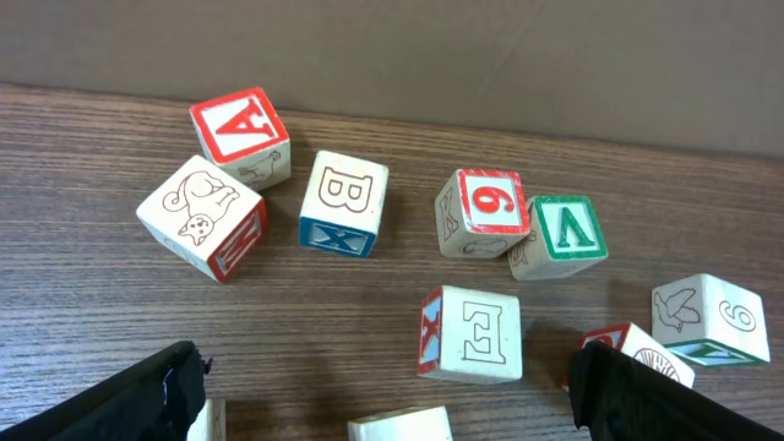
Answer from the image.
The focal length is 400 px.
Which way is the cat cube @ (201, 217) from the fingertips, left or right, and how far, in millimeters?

66 left

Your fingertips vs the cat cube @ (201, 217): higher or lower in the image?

Lower

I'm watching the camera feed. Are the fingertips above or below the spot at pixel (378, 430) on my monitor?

Above

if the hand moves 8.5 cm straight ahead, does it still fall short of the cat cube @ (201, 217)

No

